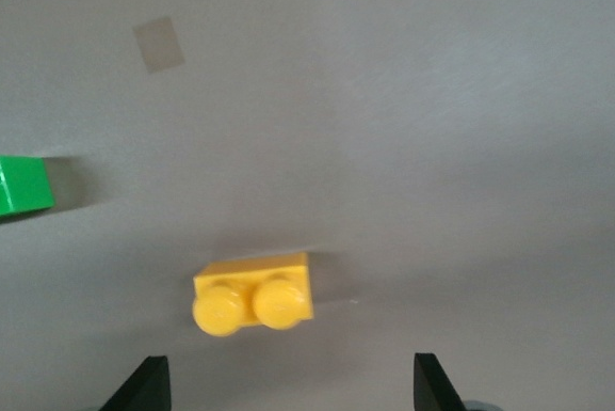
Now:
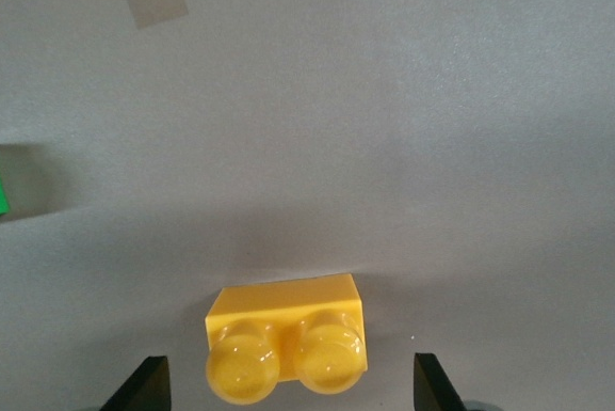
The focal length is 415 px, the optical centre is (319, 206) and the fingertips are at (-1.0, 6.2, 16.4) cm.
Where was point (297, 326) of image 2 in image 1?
[259, 284]
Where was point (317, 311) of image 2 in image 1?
[273, 273]
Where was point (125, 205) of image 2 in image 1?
[137, 201]
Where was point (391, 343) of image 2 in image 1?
[336, 304]
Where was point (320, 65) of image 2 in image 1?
[281, 98]
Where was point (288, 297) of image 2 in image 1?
[255, 266]
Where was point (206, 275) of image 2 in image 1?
[197, 253]
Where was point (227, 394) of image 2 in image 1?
[207, 324]
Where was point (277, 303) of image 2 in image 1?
[246, 269]
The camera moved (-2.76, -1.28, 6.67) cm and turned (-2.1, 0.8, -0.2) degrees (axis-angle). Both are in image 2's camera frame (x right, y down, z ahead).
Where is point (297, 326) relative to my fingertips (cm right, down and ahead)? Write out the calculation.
Match in image 1: (259, 284)
Lens distortion: small
Without the rotation = (259, 284) rotated by (2.1, -0.8, 0.2) degrees = (253, 268)
Parallax in y = 268 - 326 = -58 px
Pixels from centre = 268 - 206 = 62 px
Depth = (focal length * move down - pixels from centre * move ahead) / parallax = (415 * (-1.28) - 62 * 6.67) / (-58) = (-531.2 - 413.54) / (-58) = -944.74 / (-58) = 16.3 cm
Right of the camera = (x - centre x) * depth / focal length = (297 - 319) * 16.3 / 415 = -0.9 cm
Down from the camera = (y - centre y) * depth / focal length = (326 - 206) * 16.3 / 415 = 4.7 cm
Offset = (right, down, depth) - fingertips = (-0.9, 4.7, 16.3) - (-1.0, 6.2, 16.4) = (0.1, -1.5, -0.1) cm
Is that point where the fingertips would close? maybe
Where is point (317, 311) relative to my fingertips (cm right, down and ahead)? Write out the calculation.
Match in image 1: (273, 273)
Lens distortion: small
Without the rotation = (273, 273) rotated by (2.1, -0.8, 0.2) degrees = (267, 257)
Parallax in y = 257 - 311 = -54 px
Pixels from centre = 257 - 206 = 51 px
Depth = (focal length * move down - pixels from centre * move ahead) / parallax = (415 * (-1.28) - 51 * 6.67) / (-54) = (-531.2 - 340.17) / (-54) = -871.37 / (-54) = 16.1 cm
Right of the camera = (x - centre x) * depth / focal length = (317 - 319) * 16.1 / 415 = -0.1 cm
Down from the camera = (y - centre y) * depth / focal length = (311 - 206) * 16.1 / 415 = 4.1 cm
Offset = (right, down, depth) - fingertips = (-0.1, 4.1, 16.1) - (-1.0, 6.2, 16.4) = (0.9, -2.1, -0.3) cm
Is that point where the fingertips would close? no
